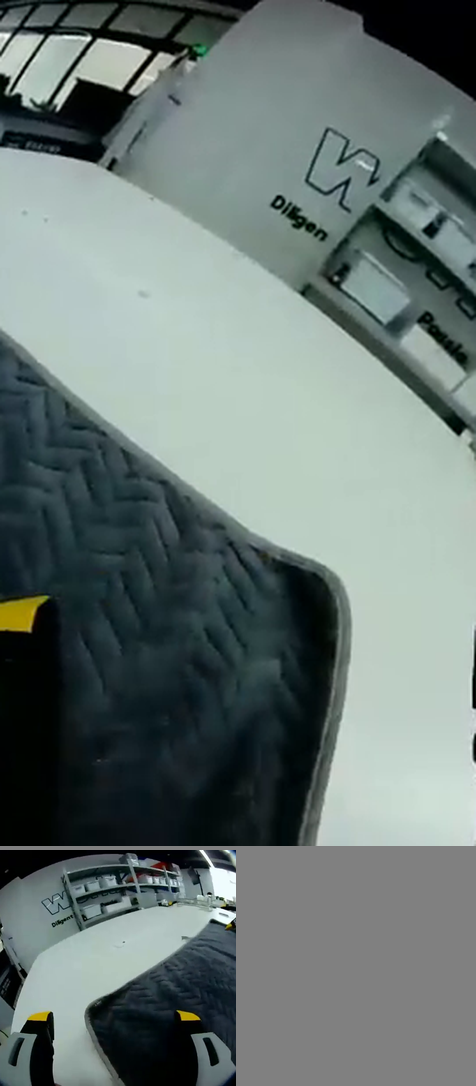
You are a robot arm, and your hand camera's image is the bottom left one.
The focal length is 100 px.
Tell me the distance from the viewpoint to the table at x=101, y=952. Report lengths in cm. approx. 35.3 cm
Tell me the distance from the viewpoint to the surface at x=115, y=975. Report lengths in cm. approx. 23.7 cm
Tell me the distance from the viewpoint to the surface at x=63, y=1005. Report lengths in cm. approx. 19.7 cm
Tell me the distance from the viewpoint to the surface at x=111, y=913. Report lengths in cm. approx. 202.9 cm
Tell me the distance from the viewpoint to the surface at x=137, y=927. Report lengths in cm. approx. 49.6 cm
